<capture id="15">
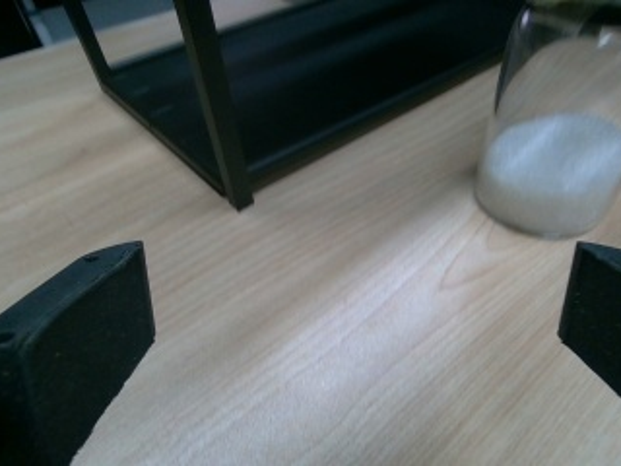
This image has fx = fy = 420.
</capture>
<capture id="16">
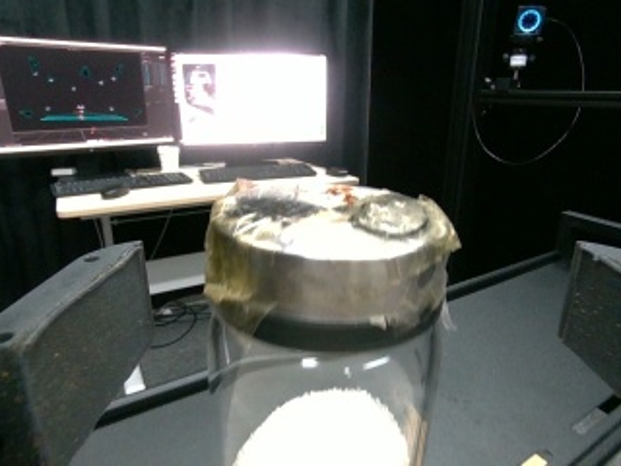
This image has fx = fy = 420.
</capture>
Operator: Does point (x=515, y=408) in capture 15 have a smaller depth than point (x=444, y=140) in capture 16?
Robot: Yes.
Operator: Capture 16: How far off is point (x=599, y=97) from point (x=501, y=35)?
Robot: 33.9 cm.
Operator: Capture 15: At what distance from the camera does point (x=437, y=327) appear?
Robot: 22.6 cm.
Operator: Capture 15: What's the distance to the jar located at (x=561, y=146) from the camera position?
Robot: 24.3 cm.
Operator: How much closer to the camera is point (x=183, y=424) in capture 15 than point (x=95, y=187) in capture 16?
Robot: 139.1 cm.
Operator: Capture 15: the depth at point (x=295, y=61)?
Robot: 44.9 cm.
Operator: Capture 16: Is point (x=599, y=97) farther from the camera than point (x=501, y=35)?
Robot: No.
